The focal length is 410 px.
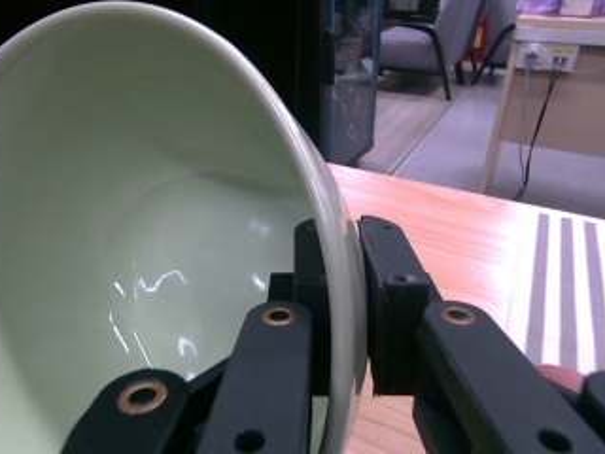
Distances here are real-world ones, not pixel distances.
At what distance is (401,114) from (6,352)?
9.255 feet

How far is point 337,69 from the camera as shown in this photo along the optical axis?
5.168 feet

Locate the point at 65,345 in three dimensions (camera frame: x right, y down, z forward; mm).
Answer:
(-83, 41, 145)

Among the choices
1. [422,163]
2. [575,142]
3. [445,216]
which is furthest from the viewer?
[422,163]

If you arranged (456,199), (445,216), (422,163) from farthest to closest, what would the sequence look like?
1. (422,163)
2. (456,199)
3. (445,216)

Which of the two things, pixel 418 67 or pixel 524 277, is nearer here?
pixel 524 277

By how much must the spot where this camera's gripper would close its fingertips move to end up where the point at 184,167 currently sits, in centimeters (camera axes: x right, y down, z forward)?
(-5.1, -2.7, 2.8)

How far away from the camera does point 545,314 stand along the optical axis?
0.33 meters

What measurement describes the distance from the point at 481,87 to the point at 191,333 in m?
3.62

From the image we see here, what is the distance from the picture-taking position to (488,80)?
3.46m

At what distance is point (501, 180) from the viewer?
1790 mm

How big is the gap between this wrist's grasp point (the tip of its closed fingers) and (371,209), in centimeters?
37.3

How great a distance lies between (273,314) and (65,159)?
9.5 centimetres

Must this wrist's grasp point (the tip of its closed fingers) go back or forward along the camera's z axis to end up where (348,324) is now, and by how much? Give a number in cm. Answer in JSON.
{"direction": "back", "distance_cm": 4.1}

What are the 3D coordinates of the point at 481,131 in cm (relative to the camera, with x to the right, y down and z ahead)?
(107.8, -57.5, 244.8)

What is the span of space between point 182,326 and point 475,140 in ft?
8.04

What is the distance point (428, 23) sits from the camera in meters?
2.90

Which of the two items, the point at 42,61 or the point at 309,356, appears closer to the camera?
the point at 309,356

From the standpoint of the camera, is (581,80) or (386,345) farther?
(581,80)

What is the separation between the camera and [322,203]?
2.96 inches

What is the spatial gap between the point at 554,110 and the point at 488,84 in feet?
7.44

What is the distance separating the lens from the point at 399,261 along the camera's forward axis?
0.266ft

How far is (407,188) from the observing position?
51.8cm

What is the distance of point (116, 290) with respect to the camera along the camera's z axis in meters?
0.15

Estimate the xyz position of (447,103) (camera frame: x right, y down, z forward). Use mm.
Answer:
(1049, -898, 2950)

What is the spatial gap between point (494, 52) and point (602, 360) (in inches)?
135.26

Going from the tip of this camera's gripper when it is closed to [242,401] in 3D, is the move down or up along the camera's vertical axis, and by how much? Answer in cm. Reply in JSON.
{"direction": "down", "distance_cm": 1.6}
